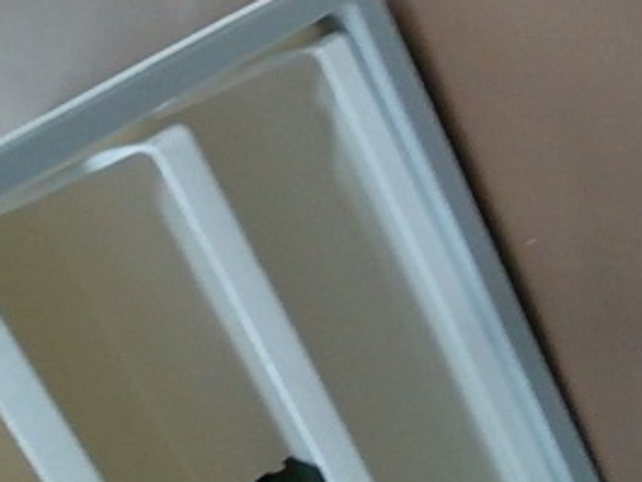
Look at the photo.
**Can you tell how far the spot at 488,178 is from the camera?**
30.6 cm

**What's the distance to the spot at 219,270 from the camera position?**
25.8 cm

**Tell me how far it is between the spot at 306,76 and the spot at 488,178.**
6.8 cm

**Let me know the depth of the spot at 262,197.**
29.4 cm

**Distance of the spot at 306,76 from the lens?**
29.2 cm

**What is the distance between the camera and the spot at 546,236?**
30.0 cm

